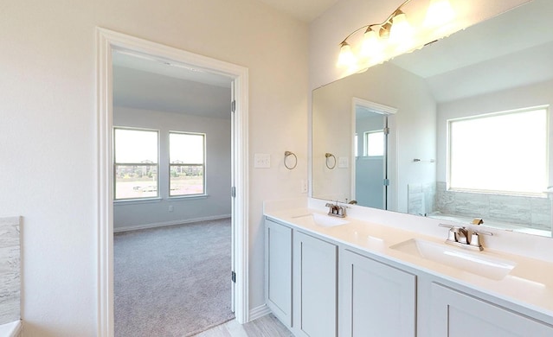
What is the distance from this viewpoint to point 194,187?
5.42 meters

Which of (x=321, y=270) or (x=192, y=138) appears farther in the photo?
(x=192, y=138)

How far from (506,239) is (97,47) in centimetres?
245

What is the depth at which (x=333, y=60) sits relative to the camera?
6.55 ft

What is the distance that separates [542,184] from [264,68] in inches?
75.2

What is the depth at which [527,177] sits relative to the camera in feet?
3.59

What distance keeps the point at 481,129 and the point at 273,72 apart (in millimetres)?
1563

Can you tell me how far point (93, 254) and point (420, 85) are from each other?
2344 mm

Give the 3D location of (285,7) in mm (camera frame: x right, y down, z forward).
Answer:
(79, -1450, 1999)

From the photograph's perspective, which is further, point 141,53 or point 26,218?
point 141,53

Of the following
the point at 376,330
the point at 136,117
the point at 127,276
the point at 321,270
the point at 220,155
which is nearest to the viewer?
the point at 376,330

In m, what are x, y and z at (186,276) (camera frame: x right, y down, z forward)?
(-1.08, 1.31, 2.68)

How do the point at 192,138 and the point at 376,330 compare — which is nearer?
the point at 376,330

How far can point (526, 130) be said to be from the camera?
109 centimetres

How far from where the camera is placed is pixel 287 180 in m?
2.15

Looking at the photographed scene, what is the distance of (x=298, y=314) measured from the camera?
1609 millimetres

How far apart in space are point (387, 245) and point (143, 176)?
5.02 m

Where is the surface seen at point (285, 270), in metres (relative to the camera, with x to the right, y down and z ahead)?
(0.07, 0.79, 1.74)

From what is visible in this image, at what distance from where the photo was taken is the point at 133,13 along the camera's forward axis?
56.2 inches

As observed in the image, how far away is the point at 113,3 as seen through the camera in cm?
137

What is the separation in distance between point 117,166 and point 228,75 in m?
4.00

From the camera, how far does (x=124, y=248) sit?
3.57m

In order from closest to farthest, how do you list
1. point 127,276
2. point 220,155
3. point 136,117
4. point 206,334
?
point 206,334
point 127,276
point 136,117
point 220,155
